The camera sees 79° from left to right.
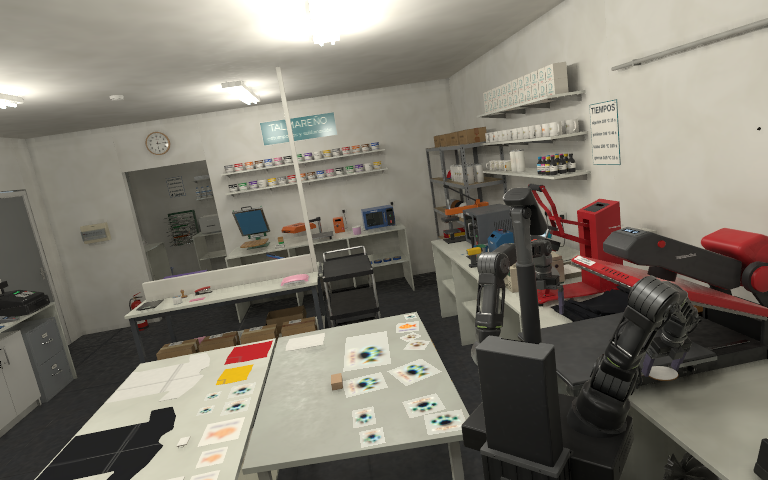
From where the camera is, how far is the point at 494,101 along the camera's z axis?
436.6 centimetres

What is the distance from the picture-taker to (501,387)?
1.29 meters

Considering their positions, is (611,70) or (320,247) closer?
(611,70)

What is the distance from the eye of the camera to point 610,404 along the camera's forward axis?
133.3cm

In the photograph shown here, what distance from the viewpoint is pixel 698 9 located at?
7.155 feet

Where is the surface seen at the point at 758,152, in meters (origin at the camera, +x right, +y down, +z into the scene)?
(1.618, -0.378, 2.003)

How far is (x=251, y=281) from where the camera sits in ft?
14.00

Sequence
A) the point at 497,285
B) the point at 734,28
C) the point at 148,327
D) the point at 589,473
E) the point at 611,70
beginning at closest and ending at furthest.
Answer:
the point at 589,473 < the point at 497,285 < the point at 734,28 < the point at 611,70 < the point at 148,327

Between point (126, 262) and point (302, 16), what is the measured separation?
5.01m

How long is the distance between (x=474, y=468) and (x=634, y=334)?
1823 mm

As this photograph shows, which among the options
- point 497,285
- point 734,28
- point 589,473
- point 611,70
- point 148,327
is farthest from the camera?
point 148,327

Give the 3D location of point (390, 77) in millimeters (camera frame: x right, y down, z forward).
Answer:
(78, -1952, 5569)

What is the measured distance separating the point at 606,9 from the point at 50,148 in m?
6.50

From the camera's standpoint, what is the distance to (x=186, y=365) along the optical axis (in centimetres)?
265.2

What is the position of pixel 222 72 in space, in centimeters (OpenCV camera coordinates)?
(-135.0, -140.1, 387.7)

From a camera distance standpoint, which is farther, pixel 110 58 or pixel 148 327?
pixel 148 327

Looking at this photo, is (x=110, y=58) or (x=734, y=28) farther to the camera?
(x=110, y=58)

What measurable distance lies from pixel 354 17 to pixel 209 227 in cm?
653.3

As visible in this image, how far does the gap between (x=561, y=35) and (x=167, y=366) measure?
11.359 feet

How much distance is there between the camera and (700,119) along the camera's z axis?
89.72 inches

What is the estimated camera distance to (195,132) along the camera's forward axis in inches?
242.94

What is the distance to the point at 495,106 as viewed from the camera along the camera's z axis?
436.3 centimetres

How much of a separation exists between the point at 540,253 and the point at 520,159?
2.38 m
